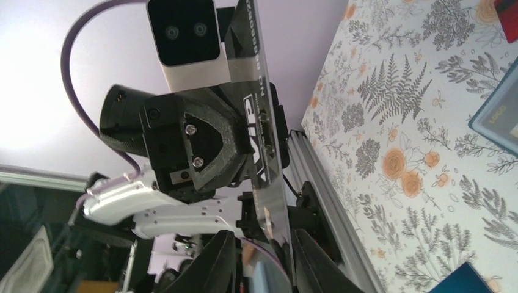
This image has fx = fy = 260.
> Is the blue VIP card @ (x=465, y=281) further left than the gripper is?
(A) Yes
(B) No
B
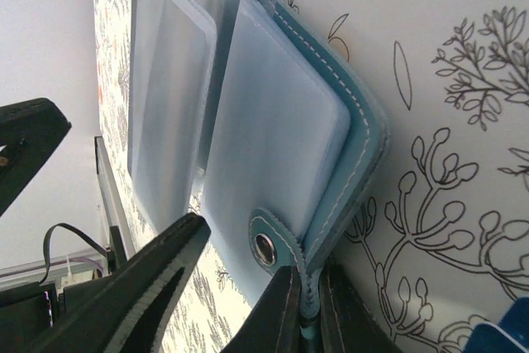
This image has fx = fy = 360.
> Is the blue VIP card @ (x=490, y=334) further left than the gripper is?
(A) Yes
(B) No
B
